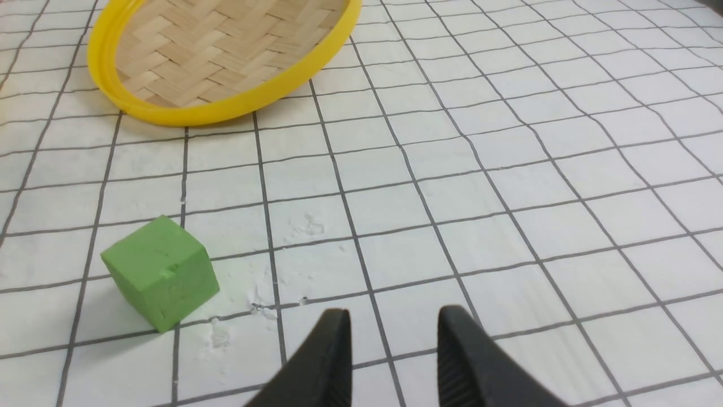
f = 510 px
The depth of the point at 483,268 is 27.8 cm.
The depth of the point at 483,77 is 42.9 cm.
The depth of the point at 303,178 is 33.0 cm.
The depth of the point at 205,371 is 23.2 cm.
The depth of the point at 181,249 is 23.7 cm.
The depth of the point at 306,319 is 25.3 cm.
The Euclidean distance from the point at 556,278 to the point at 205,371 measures 18.2 cm.
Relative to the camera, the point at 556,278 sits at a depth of 27.4 cm.
